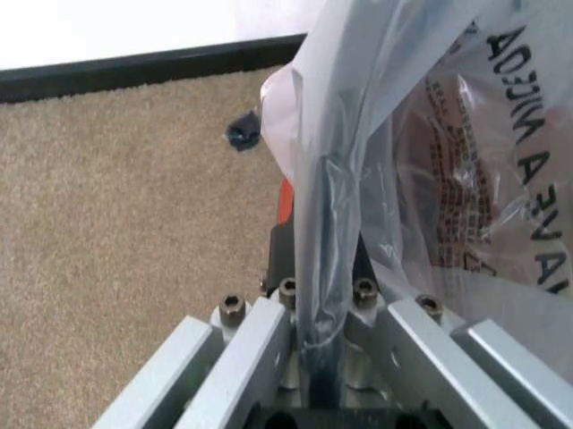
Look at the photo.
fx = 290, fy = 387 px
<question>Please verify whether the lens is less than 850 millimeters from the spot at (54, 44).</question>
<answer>Yes</answer>
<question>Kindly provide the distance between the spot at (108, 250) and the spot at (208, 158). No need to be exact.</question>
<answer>They're about 177 millimeters apart.</answer>
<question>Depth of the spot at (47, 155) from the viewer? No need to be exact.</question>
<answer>Its depth is about 428 millimeters.</answer>
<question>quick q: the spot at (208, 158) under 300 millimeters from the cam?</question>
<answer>No</answer>
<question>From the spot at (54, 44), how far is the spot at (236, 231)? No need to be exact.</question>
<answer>Roughly 307 millimeters.</answer>
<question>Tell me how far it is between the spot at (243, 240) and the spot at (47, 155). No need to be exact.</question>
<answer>About 306 millimeters apart.</answer>
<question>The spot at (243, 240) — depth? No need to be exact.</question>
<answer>Looks like 454 millimeters.</answer>
